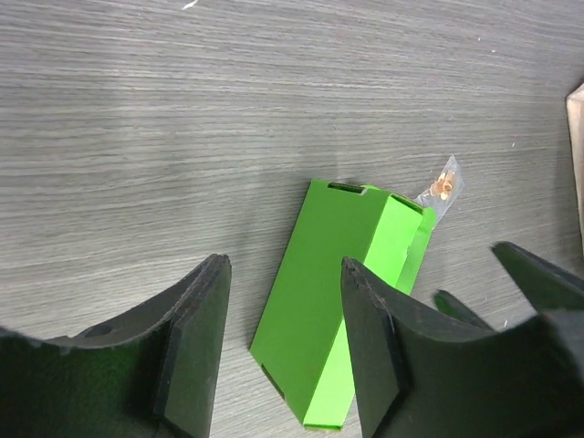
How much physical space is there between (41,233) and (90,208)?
26 millimetres

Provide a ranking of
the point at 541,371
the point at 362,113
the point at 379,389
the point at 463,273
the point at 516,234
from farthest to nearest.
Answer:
the point at 516,234 → the point at 463,273 → the point at 362,113 → the point at 379,389 → the point at 541,371

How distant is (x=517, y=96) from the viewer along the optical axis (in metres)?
0.336

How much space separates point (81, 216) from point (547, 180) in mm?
433

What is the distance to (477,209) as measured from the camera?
33.6cm

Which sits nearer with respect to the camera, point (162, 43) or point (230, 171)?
point (162, 43)

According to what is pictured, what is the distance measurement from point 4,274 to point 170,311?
0.144 m

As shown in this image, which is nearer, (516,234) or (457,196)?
(457,196)

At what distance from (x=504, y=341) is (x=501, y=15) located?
0.362 meters

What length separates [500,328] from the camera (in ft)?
1.270

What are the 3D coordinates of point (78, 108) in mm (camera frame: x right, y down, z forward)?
(-108, -57, 179)

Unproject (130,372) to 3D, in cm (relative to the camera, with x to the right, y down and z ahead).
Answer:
(-2.8, 2.6, 6.0)

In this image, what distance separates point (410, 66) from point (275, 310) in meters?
0.206

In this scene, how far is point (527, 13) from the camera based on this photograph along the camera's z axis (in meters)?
0.323

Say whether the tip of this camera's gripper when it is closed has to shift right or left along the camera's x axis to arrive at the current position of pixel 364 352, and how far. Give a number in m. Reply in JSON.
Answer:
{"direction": "right", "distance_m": 0.026}

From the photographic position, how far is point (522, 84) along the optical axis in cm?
33.6

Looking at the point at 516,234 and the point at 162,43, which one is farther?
the point at 516,234

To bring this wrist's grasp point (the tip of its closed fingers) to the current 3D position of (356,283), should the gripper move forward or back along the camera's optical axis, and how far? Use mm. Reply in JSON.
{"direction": "back", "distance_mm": 26}

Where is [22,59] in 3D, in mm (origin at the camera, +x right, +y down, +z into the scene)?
(-126, -75, 166)

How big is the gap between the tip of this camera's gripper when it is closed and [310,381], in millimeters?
74

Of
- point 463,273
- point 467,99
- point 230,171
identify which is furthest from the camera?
point 463,273

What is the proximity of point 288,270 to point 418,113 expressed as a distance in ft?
0.538

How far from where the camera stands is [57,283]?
188mm

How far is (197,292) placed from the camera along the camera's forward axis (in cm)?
10.5

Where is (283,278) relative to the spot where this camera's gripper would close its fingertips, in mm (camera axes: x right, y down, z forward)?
(-3, 19, 83)

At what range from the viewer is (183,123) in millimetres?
203

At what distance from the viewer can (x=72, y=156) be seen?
0.181m
